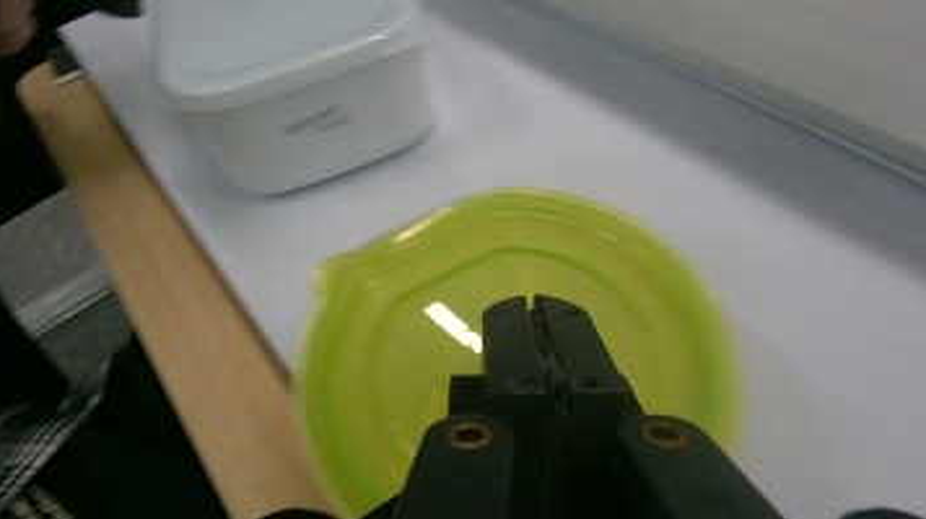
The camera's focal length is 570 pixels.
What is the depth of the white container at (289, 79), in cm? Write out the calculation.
True span ≈ 10.6 cm
Edges: (169, 97), (426, 97)
Span in the image = 426 - 169 = 257 px
Distance = focal length * true span / span in the image = 570 * 10.6 / 257 = 23.5 cm
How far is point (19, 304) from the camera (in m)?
1.172
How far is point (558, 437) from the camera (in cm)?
7.8
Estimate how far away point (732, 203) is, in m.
0.237
